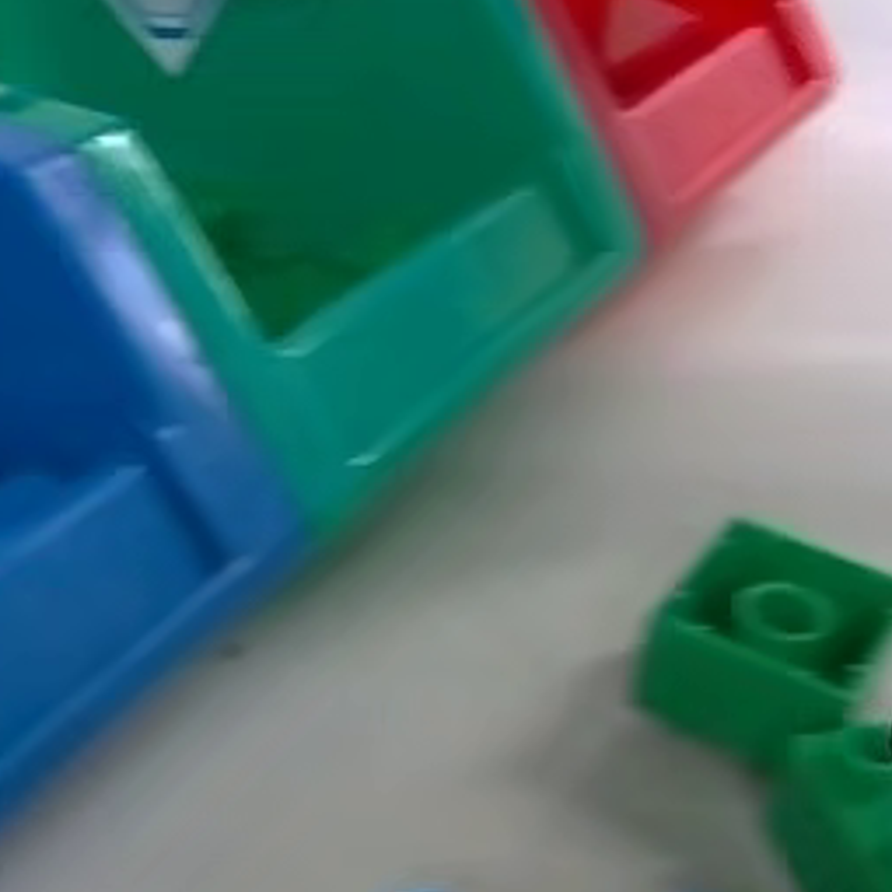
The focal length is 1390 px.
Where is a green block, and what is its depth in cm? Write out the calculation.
Position in the image: (764, 645)
Endpoints: (723, 746), (810, 547)
Size in pixels = √((810 - 723)² + (746 - 547)²) = 217 px
Real size ≈ 3.5 cm
Distance = focal length · real size / size in pixels = 1390 · 3.5 / 217 = 22.4 cm
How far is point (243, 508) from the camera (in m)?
0.198
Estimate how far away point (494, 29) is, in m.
0.275
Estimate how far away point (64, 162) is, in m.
0.188
